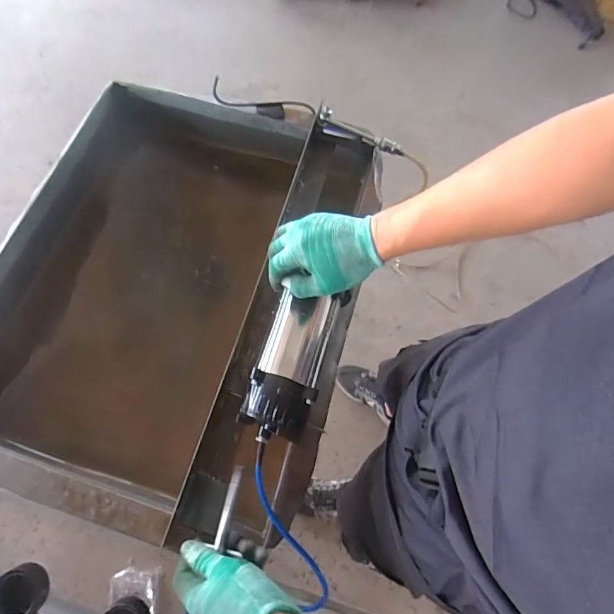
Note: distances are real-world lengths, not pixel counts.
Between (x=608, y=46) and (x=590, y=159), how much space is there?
2240 mm

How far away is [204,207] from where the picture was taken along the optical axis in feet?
2.71

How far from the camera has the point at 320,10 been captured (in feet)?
6.68

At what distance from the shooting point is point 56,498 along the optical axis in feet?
1.65

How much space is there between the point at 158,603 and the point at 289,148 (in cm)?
123.4

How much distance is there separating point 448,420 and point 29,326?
0.73 metres

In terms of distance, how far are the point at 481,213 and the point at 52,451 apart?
0.77m

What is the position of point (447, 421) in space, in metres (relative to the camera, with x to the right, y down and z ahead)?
(0.126, 0.105, 0.387)

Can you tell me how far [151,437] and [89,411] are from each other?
0.419 feet

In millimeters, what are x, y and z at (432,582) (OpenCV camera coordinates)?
(132, 295, 452)

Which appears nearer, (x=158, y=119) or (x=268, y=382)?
(x=268, y=382)

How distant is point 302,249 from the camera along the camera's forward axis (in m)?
0.46

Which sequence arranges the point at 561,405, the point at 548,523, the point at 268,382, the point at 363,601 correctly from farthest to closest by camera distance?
the point at 363,601 → the point at 268,382 → the point at 561,405 → the point at 548,523

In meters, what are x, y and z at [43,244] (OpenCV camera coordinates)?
(-0.486, -0.114, 0.702)

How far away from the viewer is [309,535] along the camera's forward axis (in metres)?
1.26

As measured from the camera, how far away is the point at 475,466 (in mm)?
354

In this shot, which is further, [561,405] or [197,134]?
[197,134]

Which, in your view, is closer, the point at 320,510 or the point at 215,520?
the point at 215,520

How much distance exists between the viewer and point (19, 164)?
1.53 m

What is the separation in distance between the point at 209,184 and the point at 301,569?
1.07 metres

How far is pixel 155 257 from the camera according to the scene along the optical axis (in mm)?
800

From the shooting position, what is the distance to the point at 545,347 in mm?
327

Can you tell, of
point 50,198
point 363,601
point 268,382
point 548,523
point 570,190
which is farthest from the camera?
point 363,601
